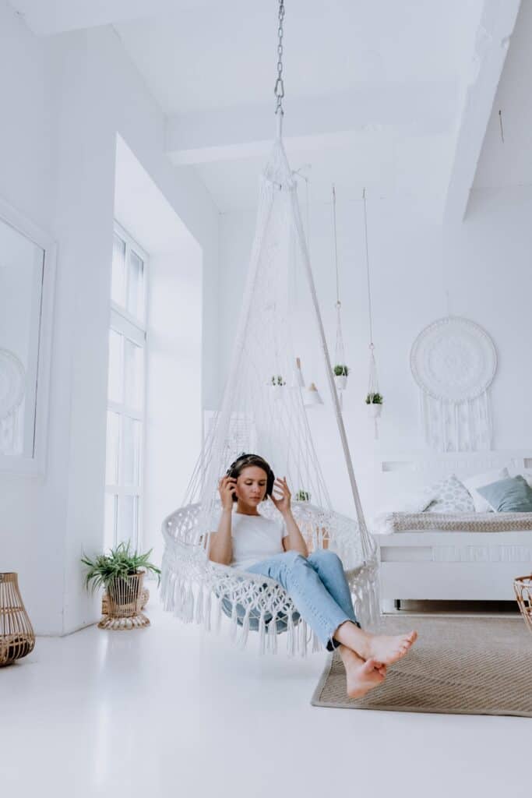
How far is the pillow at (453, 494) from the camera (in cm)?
444.9
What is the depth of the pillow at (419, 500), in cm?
450.8
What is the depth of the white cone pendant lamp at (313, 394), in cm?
476.6
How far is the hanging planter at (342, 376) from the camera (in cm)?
489.5
